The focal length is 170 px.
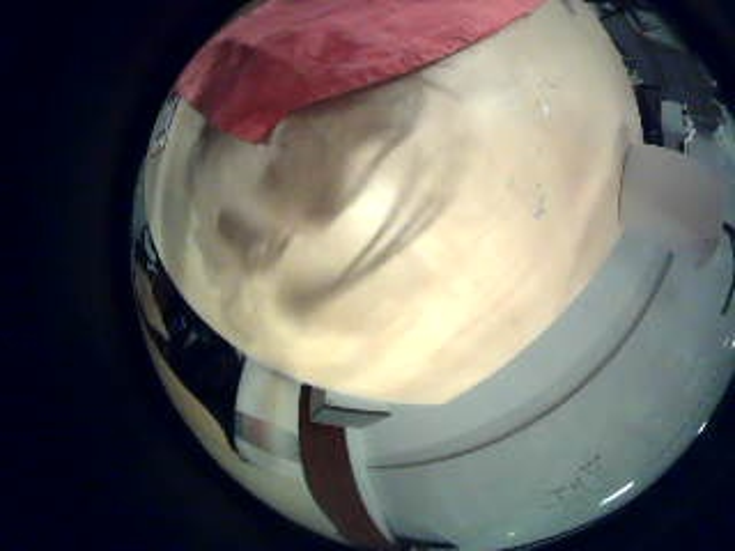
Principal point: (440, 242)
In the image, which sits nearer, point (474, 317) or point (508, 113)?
point (508, 113)

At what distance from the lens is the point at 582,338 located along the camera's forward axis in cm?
48.5

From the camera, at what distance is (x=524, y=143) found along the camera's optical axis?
11.8 cm

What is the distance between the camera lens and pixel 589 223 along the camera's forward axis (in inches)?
7.68

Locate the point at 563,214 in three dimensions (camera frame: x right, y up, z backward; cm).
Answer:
(13.8, 3.1, -16.6)

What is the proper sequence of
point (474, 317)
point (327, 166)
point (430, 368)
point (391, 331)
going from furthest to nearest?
point (430, 368) → point (474, 317) → point (391, 331) → point (327, 166)

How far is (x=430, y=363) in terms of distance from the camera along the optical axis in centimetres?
20.0

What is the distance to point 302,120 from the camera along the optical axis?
0.067m

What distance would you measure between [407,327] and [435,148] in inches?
6.15

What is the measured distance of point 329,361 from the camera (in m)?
0.146

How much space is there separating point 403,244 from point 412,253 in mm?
10

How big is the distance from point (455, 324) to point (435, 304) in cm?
4.7

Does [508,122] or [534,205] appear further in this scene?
[534,205]

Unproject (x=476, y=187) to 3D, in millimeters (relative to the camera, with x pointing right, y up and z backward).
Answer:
(26, 41, -121)

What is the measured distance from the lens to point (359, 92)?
72 mm

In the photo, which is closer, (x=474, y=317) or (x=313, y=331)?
(x=313, y=331)

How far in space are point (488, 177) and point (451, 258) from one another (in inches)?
2.71

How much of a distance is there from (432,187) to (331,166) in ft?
0.211

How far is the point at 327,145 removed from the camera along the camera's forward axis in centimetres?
8.0

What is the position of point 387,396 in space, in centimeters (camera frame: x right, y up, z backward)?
(-8.8, -25.2, -21.5)

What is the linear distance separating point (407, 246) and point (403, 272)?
0.85 inches

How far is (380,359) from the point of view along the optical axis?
16.7 cm

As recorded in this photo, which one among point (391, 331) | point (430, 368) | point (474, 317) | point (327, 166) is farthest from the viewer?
point (430, 368)
